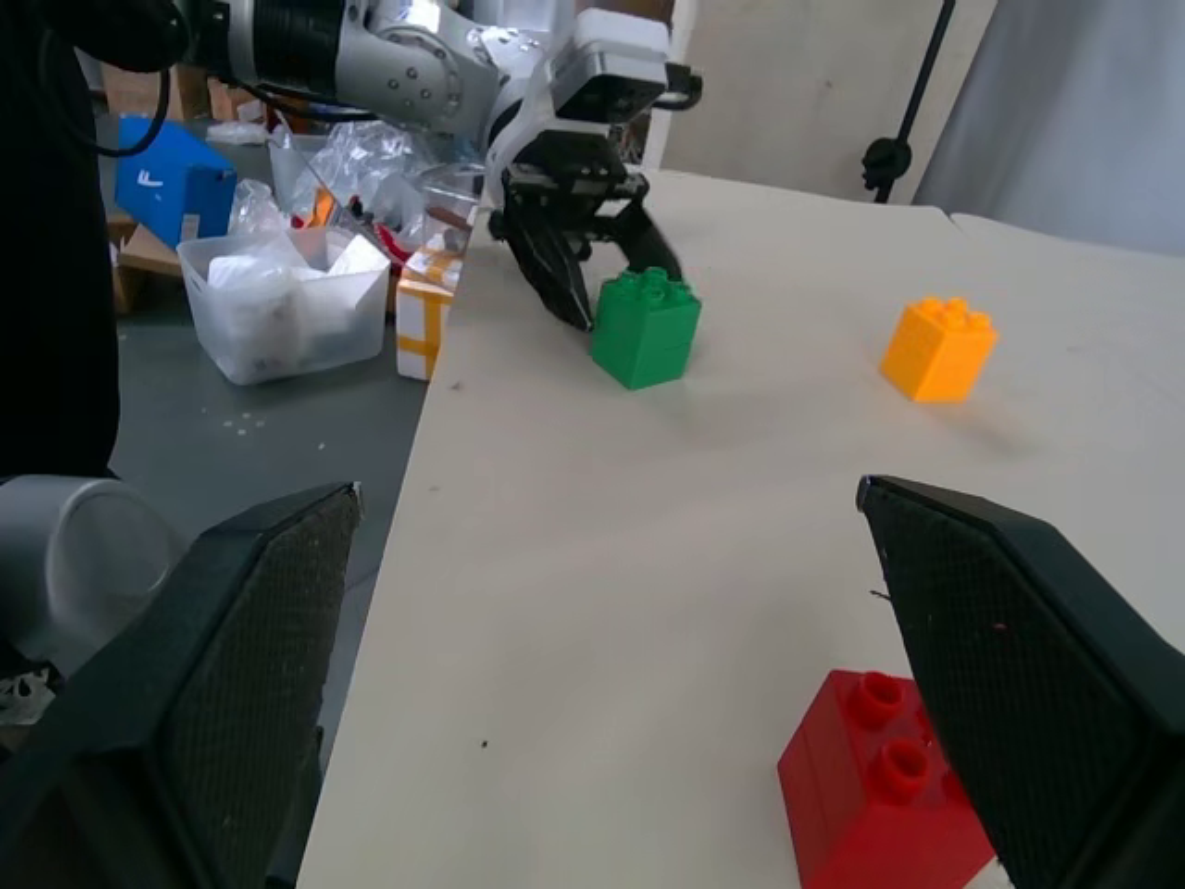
Width of the green cube seen at (648, 313) please. Report lengths in centimetres. Answer in a sentence.
Answer:
A grasp on the green cube seen at (648, 313) requires a jaw opening of about 4.2 cm.
the orange-yellow cube seen at (939, 347), width
Report lengths in centimetres. Answer in a sentence.
Answer:
From the image, the width of the orange-yellow cube seen at (939, 347) is estimated at 4.4 cm.
Which has the larger depth value, the orange-yellow cube seen at (939, 347) or the red cube seen at (878, 810)? Answer in a sentence.
Answer:
In terms of distance to the camera, between the orange-yellow cube seen at (939, 347) and the red cube seen at (878, 810) the larger belongs to the orange-yellow cube.
